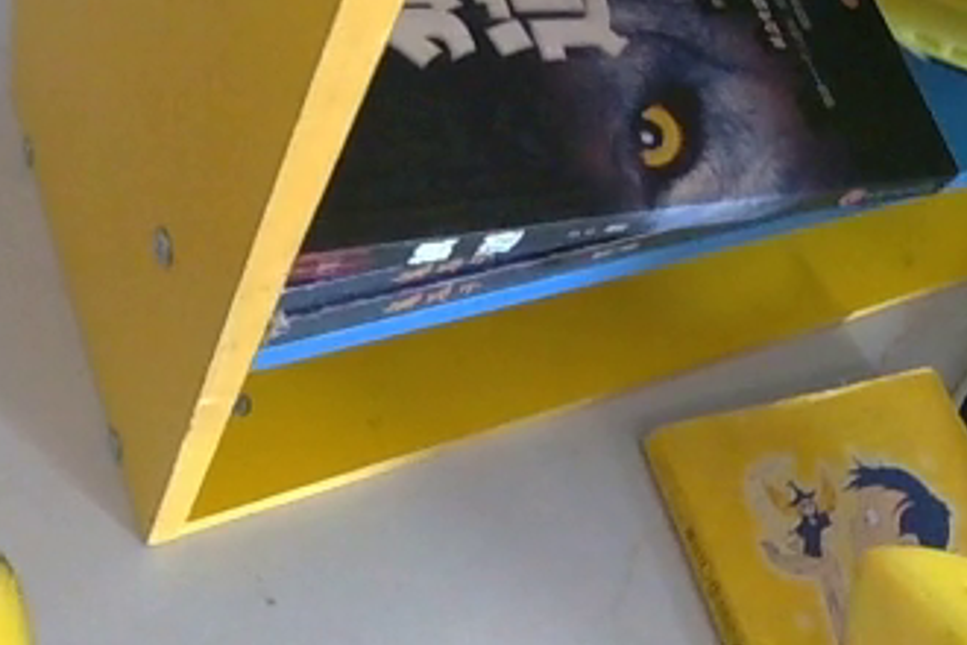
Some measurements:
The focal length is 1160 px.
(1) After a horizontal flip (left swapped with right), which half of the image would the part of the cover seen at (640, 42) be in, left or right?
Solution: left
(2) Turning the image 90 degrees counterclockwise, in which half would the yellow book land, top or bottom?
Solution: top
